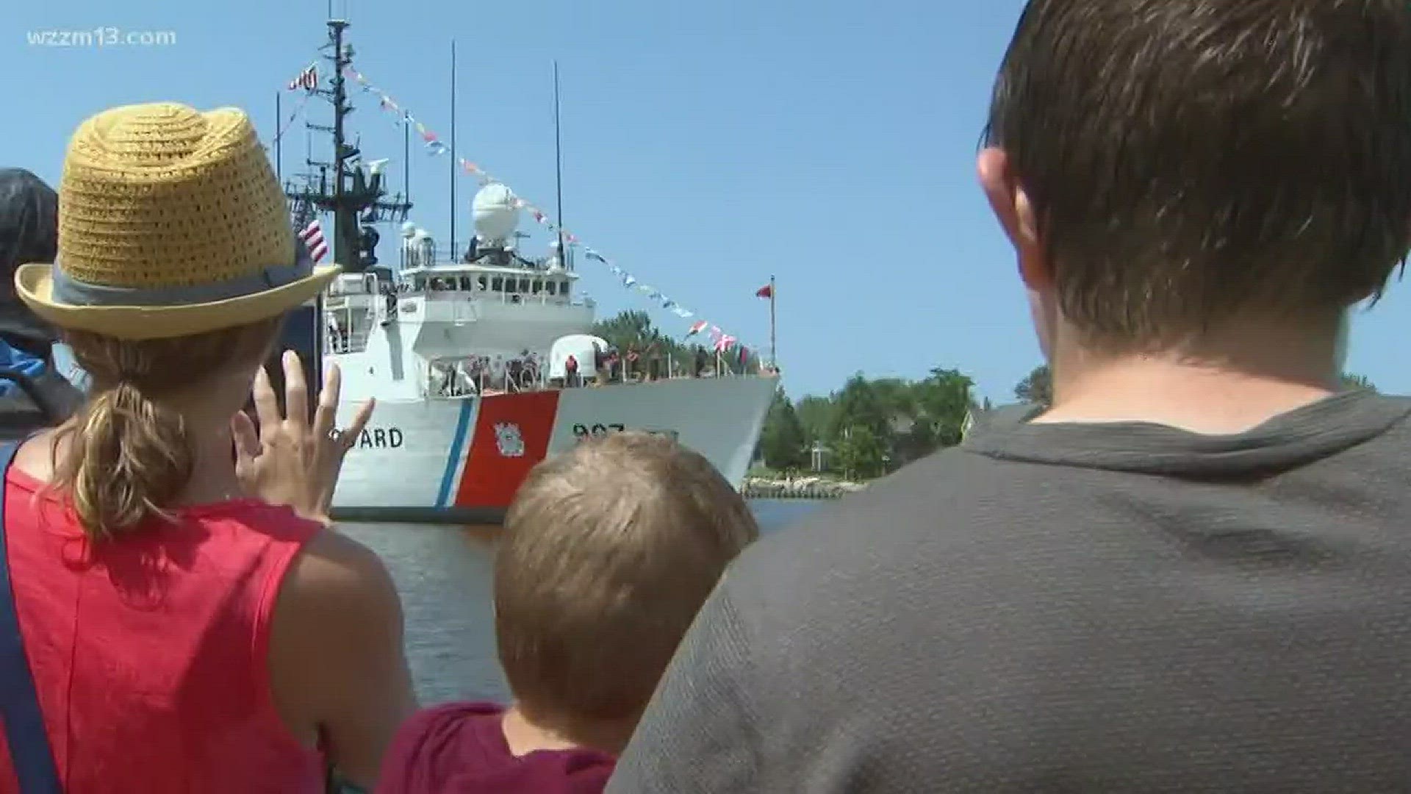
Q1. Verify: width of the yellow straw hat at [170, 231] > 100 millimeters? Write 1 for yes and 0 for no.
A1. 1

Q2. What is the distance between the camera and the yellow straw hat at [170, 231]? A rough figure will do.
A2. 221 centimeters

